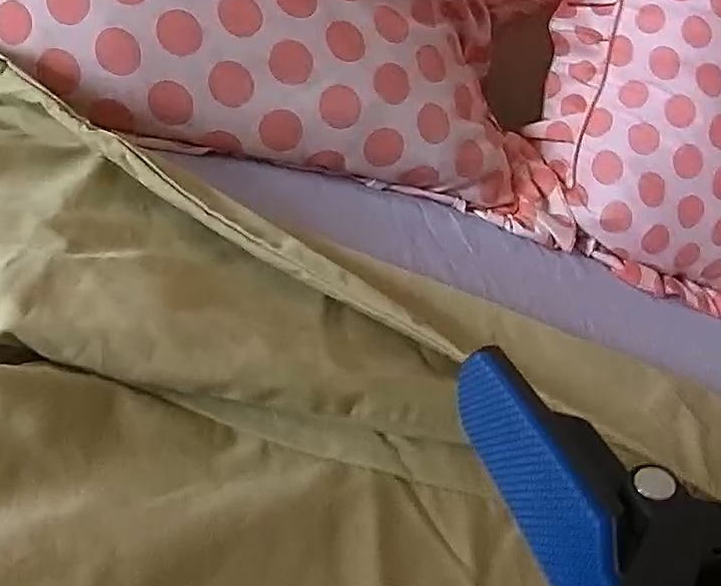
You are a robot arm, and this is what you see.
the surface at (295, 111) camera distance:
37.7cm
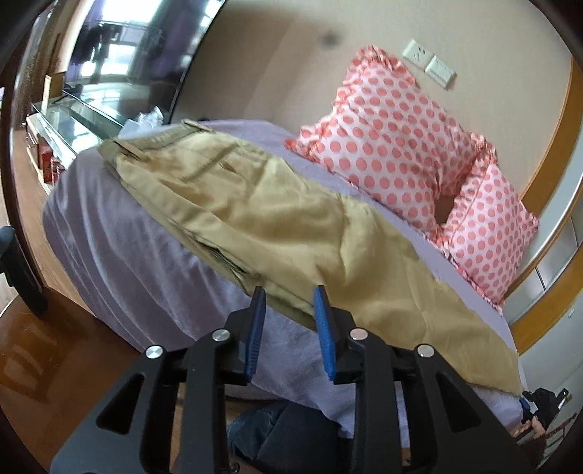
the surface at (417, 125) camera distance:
48.1cm
